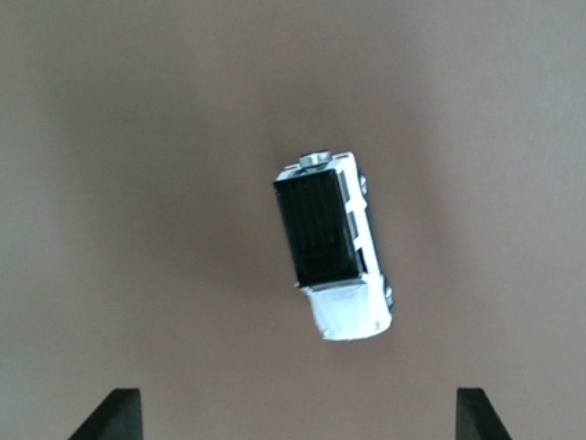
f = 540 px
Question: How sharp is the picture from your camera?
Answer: A bit soft and grainy.

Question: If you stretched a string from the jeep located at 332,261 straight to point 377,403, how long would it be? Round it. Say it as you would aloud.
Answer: five inches

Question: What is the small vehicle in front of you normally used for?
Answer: It's a toy, normally used for play or display.

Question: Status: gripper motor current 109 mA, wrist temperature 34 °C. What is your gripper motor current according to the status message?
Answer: My gripper motor current is 109 mA.

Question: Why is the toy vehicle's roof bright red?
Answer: It isn't red; it's black.

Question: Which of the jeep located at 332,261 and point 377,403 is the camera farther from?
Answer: point 377,403

